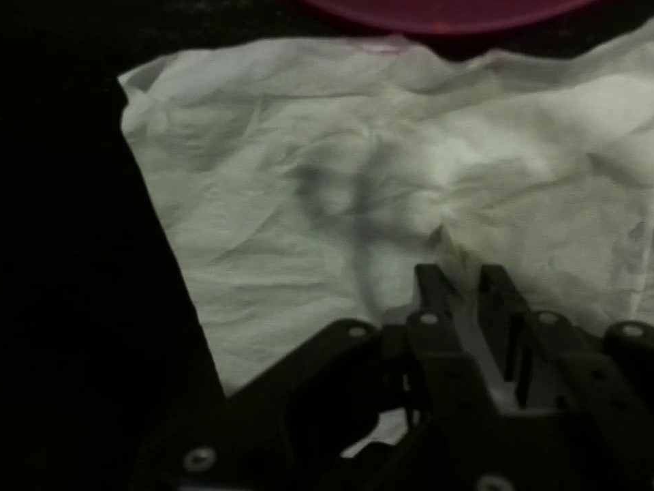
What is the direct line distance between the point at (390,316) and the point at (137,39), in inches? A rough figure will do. about 5 in
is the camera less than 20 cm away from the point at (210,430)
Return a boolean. true
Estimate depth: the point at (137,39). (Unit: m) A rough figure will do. about 0.17 m
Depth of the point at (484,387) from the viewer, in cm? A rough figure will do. about 9 cm
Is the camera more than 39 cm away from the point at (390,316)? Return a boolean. false
